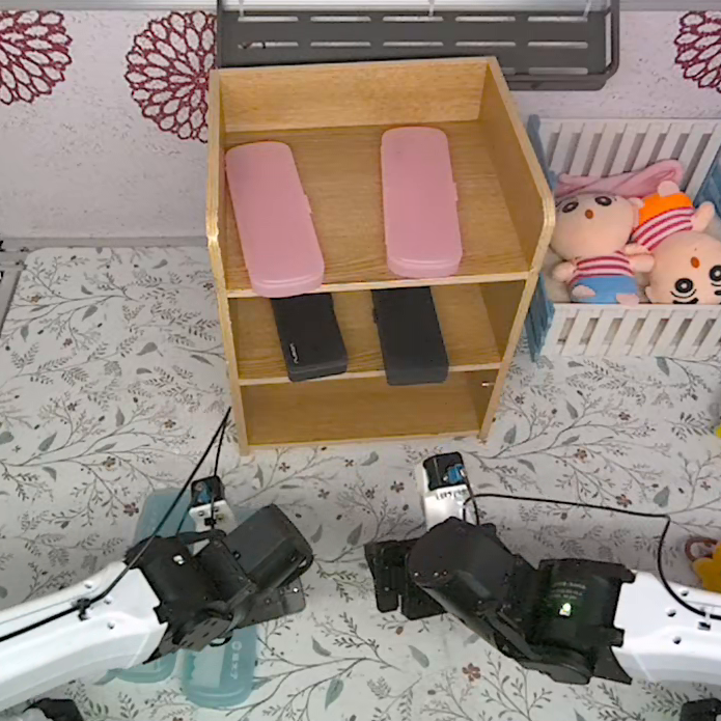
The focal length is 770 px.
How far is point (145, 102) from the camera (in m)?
1.090
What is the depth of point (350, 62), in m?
0.858
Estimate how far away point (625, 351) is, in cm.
109.0
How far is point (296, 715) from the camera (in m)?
0.801
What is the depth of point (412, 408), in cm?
101.2
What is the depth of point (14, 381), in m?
1.080
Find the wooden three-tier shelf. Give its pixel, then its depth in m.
(371, 227), 0.802 m
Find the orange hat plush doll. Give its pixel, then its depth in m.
(671, 244), 1.061 m
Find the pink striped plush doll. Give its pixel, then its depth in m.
(594, 220), 1.050 m
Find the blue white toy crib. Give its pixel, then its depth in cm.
(717, 162), 115.7 cm
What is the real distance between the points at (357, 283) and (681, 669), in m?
0.417
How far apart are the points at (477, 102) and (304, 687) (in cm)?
67.8
